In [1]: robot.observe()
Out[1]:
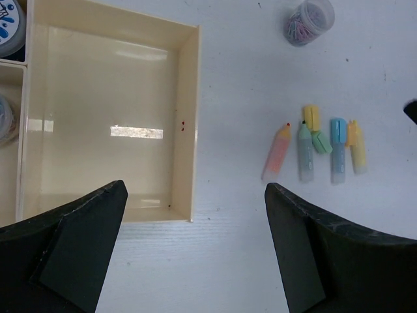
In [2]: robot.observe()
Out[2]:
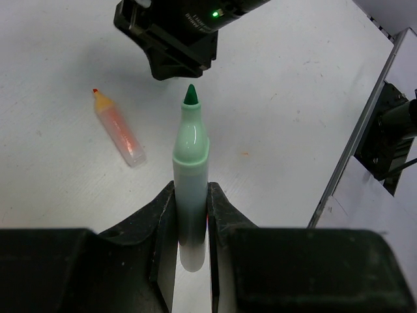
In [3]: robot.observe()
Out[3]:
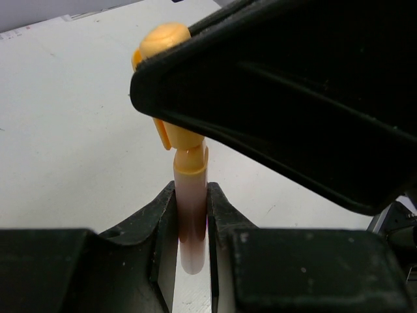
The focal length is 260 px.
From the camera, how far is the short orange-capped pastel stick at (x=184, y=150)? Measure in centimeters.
approx. 9.8 centimeters
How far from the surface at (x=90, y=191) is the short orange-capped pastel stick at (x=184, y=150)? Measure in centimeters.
approx. 32.3 centimeters
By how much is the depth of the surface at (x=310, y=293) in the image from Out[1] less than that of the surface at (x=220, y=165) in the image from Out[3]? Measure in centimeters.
36.7 centimeters
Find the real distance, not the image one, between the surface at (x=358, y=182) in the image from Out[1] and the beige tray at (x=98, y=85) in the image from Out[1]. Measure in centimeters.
approx. 48.7 centimeters
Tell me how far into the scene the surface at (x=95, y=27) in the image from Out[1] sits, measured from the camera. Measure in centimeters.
approx. 29.6 centimeters
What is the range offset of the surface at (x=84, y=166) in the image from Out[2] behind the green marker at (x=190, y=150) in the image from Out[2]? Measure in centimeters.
approx. 19.5 centimeters
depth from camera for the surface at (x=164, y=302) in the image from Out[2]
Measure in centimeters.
approx. 8.3 centimeters
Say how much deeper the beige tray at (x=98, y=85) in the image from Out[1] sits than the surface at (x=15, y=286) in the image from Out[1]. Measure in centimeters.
approx. 24.9 centimeters
